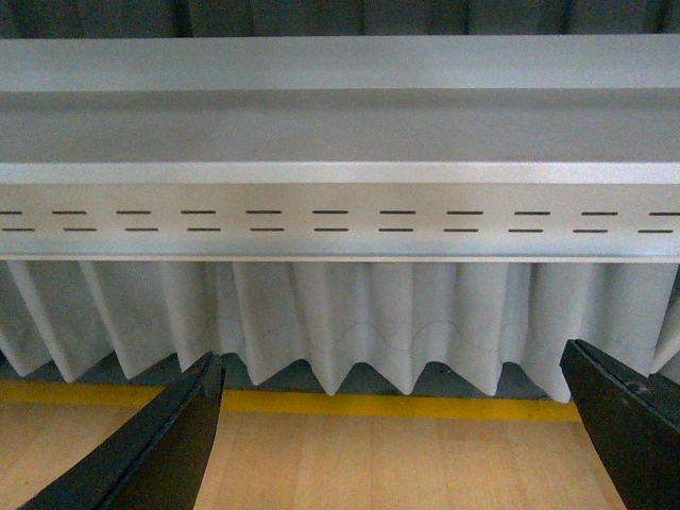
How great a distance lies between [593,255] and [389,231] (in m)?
0.327

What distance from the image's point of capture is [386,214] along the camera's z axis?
63.1 centimetres

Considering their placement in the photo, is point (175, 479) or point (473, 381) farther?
point (473, 381)

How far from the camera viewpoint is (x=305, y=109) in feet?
1.542

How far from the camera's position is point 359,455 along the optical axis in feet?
2.339

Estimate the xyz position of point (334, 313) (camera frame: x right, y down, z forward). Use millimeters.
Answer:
(-10, 90, 712)

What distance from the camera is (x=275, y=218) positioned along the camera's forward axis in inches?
25.46

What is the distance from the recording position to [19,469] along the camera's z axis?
0.687 meters

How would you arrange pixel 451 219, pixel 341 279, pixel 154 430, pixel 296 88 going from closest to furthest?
pixel 154 430 < pixel 296 88 < pixel 451 219 < pixel 341 279

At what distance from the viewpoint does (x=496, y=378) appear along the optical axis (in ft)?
2.330

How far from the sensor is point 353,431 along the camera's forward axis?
74.1 centimetres

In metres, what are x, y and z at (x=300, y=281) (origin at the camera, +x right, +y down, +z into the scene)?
(-0.067, 0.035, 0.704)

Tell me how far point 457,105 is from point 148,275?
1.935 ft

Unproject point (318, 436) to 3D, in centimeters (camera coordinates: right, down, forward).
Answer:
(-3.9, 30.6, 73.4)

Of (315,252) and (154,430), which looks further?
(315,252)

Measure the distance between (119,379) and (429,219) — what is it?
2.118ft

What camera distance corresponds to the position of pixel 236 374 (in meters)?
0.797

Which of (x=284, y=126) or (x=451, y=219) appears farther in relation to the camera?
(x=451, y=219)

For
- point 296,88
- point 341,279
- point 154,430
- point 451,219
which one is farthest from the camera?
point 341,279

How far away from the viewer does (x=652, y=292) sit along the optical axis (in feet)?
2.192

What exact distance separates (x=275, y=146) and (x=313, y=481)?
0.530m

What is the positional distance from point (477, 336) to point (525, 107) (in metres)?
0.368

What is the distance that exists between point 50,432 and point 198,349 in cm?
30.3
